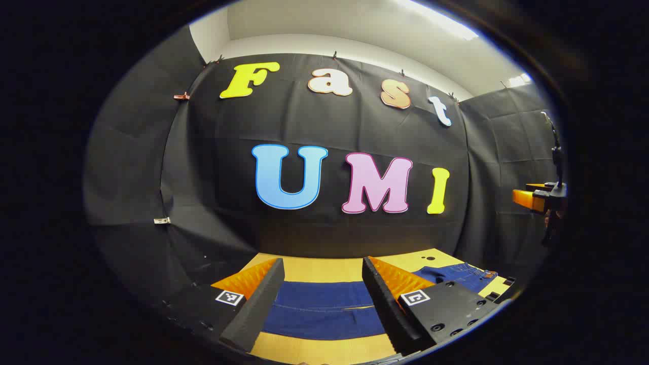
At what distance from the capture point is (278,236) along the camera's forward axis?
645 mm

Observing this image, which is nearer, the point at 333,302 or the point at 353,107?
the point at 333,302

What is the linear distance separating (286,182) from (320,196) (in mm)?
145

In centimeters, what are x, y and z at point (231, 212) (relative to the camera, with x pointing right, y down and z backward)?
(-40.6, 13.1, -62.1)

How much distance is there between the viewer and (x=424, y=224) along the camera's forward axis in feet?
2.197

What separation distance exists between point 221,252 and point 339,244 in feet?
1.886

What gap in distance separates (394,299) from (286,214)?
0.605m

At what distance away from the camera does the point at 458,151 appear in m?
0.665

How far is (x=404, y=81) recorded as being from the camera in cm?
63.4

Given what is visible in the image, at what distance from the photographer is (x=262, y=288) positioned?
79 millimetres

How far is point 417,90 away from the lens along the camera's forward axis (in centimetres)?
64.0

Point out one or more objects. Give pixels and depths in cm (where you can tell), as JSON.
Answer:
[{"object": "yellow table", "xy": [324, 268], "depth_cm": 64.9}, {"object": "jeans", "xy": [324, 314]}]

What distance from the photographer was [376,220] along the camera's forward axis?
0.657 meters

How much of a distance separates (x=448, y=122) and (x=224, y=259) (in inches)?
57.52

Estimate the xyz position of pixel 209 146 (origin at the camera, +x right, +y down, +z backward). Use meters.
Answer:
(-0.509, -0.202, -0.567)

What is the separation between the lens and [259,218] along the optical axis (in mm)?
629

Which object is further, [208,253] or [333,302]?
[208,253]
